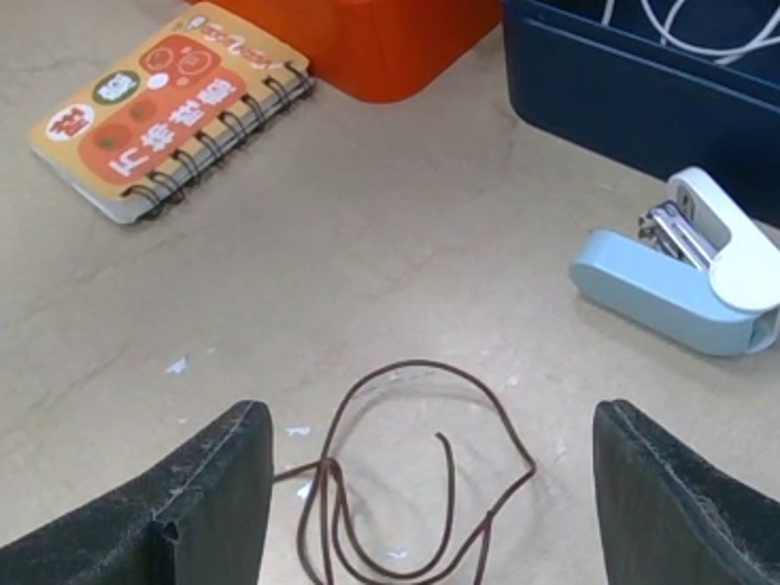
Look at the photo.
1. Please identify which of the orange tray seen at 381,15 and the stapler seen at 702,281 is nearest the camera.
1) the orange tray
2) the stapler
2) the stapler
2. How broad is the stapler seen at 702,281?
1) 28 centimetres
2) 13 centimetres
3) 6 centimetres
3) 6 centimetres
3. Work out how far the small notebook seen at 194,94 is from the orange tray seen at 381,15.
1) 5 centimetres
2) 9 centimetres
3) 19 centimetres
2) 9 centimetres
